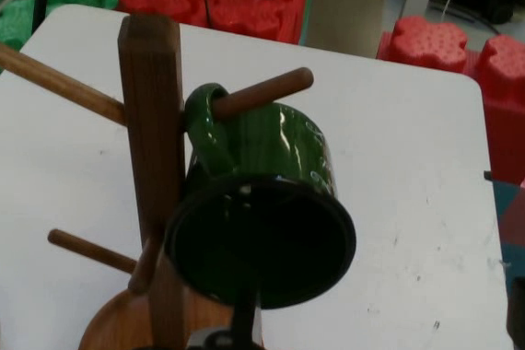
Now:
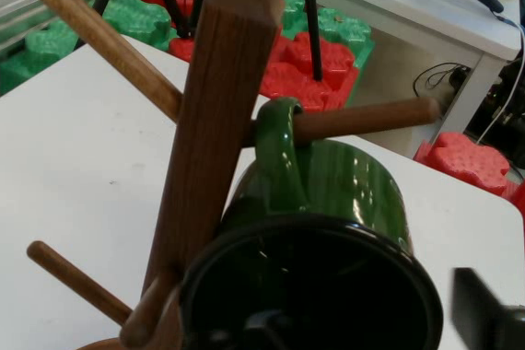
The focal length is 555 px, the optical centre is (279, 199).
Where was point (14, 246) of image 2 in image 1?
[34, 228]
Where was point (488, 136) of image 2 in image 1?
[456, 0]
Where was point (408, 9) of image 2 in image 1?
out of view
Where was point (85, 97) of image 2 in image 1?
hidden
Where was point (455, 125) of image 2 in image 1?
[417, 3]
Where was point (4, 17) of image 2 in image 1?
out of view
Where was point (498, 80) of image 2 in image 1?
out of view
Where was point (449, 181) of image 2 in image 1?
[408, 71]
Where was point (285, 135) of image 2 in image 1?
[207, 119]
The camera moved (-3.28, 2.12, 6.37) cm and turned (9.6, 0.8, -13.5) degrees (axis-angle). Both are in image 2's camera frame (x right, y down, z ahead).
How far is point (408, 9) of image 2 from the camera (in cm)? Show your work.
Match in image 1: out of view, so can't triangulate
Depth by eye ≈ 116.9 cm
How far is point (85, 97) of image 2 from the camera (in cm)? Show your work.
Match in image 1: hidden, so can't triangulate
Depth by eye ≈ 64.2 cm
